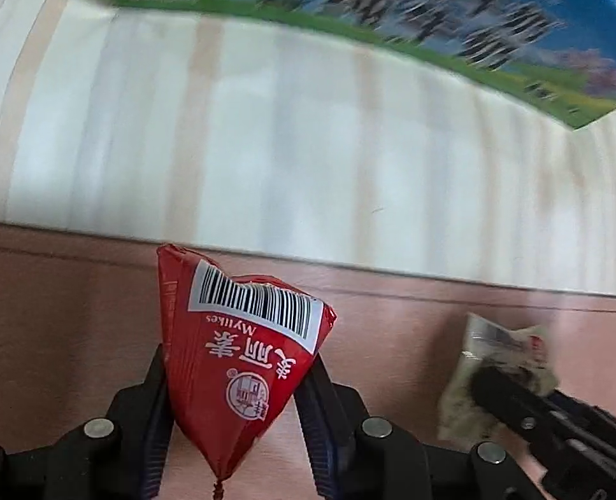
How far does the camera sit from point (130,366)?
About 17.0 centimetres.
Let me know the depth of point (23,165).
About 15.9 centimetres.
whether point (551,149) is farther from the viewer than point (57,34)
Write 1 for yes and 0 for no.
1
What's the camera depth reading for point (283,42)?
About 21.3 centimetres.
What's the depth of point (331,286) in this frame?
About 20.6 centimetres.
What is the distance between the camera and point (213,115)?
About 19.4 centimetres.
